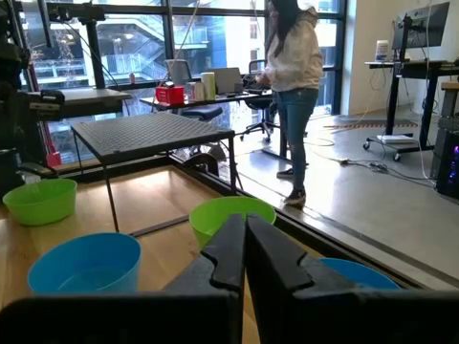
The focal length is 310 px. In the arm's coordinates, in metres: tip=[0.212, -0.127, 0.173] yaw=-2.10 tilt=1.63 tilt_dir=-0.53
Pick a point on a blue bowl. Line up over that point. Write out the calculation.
Blue bowl: pixel (91, 266)
Going straight down, the gripper lands: below the picture
Error right in the picture ≈ -0.184 m
Error up in the picture ≈ 0.242 m
Picture right, in the arm's axes = (cos(yaw), sin(yaw)) = (cos(-2.10), sin(-2.10)) = (-0.505, -0.863)
Picture up, in the arm's axes = (-sin(yaw), cos(yaw)) = (0.863, -0.505)
Move = error right × picture right + error up × picture up = -0.184 × (-0.505, -0.863) + 0.242 × (0.863, -0.505) = (0.302, 0.037) m
Goal = tip + move = (0.212, -0.127) + (0.302, 0.037) = (0.514, -0.090) m
Length of the move = √(0.302² + 0.037²) = 0.304 m
Already lined up (within 0.02 m)? 0.304 ≥ 0.02, so no
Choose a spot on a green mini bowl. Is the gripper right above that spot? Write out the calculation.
Green mini bowl: pixel (212, 213)
Going straight down, the gripper lands: below the picture
Error right in the picture ≈ -0.028 m
Error up in the picture ≈ 0.339 m
Picture right, in the arm's axes = (cos(yaw), sin(yaw)) = (cos(-2.10), sin(-2.10)) = (-0.505, -0.863)
Picture up, in the arm's axes = (-sin(yaw), cos(yaw)) = (0.863, -0.505)
Move = error right × picture right + error up × picture up = -0.028 × (-0.505, -0.863) + 0.339 × (0.863, -0.505) = (0.307, -0.147) m
Goal = tip + move = (0.212, -0.127) + (0.307, -0.147) = (0.519, -0.274) m
Length of the move = √(0.307² + (-0.147)²) = 0.340 m
Lined up (within 0.02 m)? 0.340 ≥ 0.02, so no
